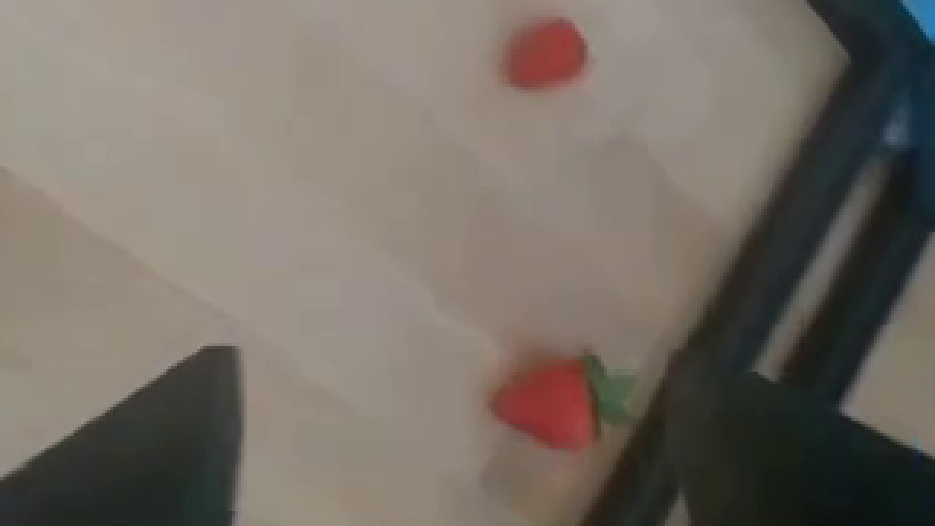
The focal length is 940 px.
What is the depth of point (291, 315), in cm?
31.3
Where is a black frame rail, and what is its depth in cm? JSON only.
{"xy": [898, 88], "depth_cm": 40.3}
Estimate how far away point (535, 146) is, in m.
0.347
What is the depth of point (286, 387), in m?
0.315
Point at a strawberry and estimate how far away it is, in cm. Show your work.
Position in the image: (556, 402)
Edge pixels: (518, 373), (619, 424)
Size in the image = sqrt((619 - 518)**2 + (424 - 373)**2) = 113 px
True size ~ 4.4 cm
Depth = focal length * true size / size in the image = 940 * 4.4 / 113 = 36.6 cm
